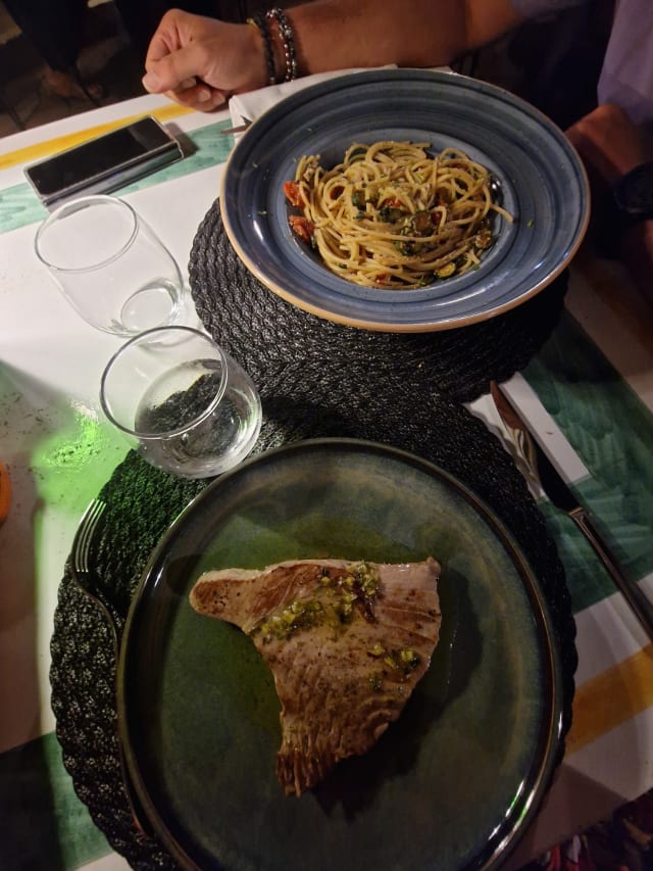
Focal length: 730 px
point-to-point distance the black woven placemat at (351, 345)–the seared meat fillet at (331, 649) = 228 millimetres
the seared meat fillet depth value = 429 millimetres
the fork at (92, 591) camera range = 460 millimetres
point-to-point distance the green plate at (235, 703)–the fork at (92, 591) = 117 millimetres
